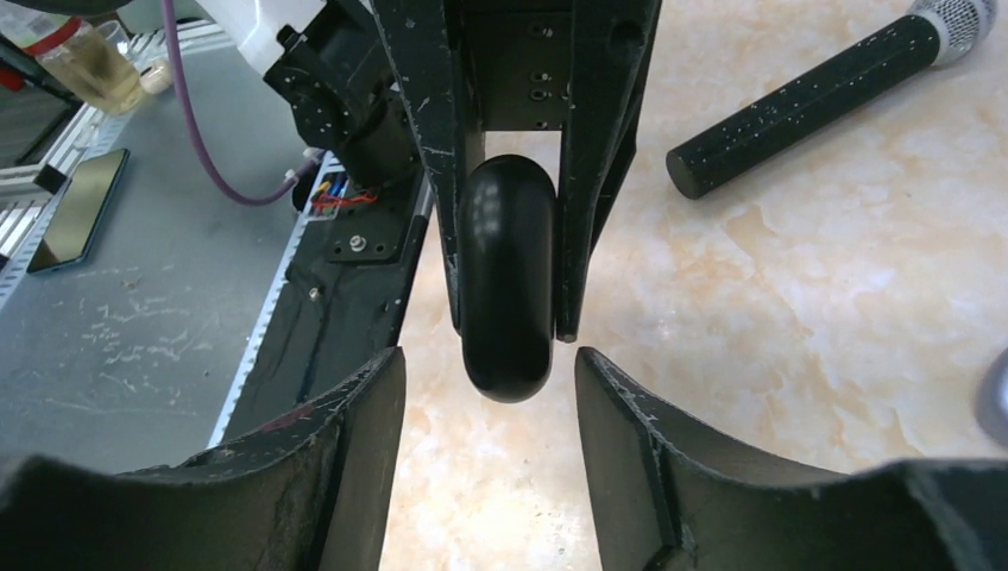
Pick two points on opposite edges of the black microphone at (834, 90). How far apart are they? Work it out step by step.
Physical size ≈ 3.8 cm
Opposite edges: (820, 64), (846, 113)
Size in pixels = √((846 - 820)² + (113 - 64)²) = 55 px
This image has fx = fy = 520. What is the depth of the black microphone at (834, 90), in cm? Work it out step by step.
Distance = focal length · physical size / size in pixels = 520 · 3.8 / 55 = 35.9 cm
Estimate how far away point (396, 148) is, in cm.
42.6
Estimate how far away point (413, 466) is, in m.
0.330
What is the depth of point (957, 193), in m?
0.317
